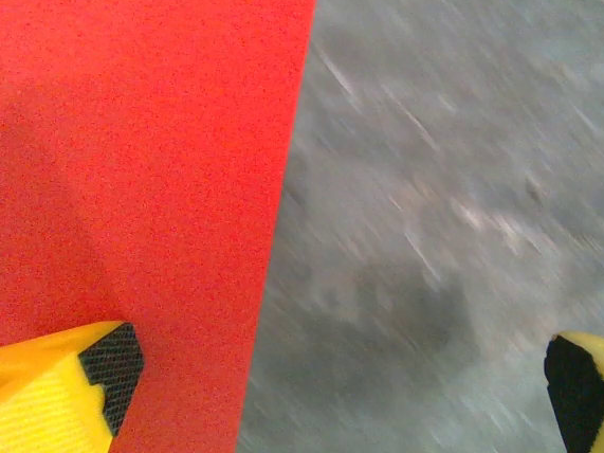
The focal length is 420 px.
[request] What distance along the pointing axis separates the jaws from the sheet @ (138, 157)?
[reply] 18mm.
[request] Please tell me how far I should go up or down in the gripper's own frame to center on the sheet @ (138, 157).
[reply] 40mm up.
[request] Is the target, the sheet @ (138, 157), left or right of where the fingers are?
[reply] Left.
